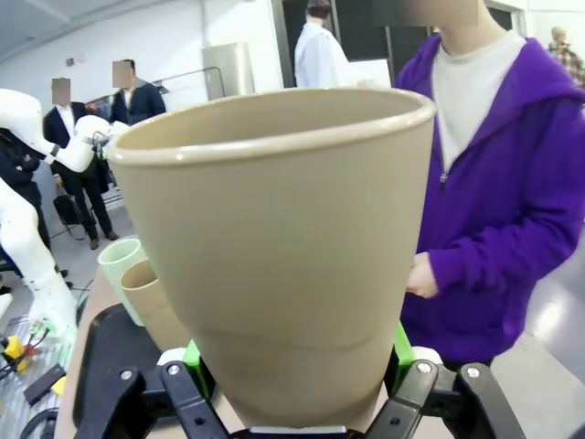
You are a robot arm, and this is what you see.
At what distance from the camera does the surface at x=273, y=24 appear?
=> ~3.67 m
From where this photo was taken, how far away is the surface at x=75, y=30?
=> ~2.83 m
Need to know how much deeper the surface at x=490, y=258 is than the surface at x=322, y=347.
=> ~0.41 m
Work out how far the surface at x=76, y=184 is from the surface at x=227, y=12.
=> ~2.68 m
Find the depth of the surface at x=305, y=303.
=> ~0.07 m
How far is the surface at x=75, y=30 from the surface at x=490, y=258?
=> ~4.52 m
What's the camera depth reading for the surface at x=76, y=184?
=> ~2.66 m
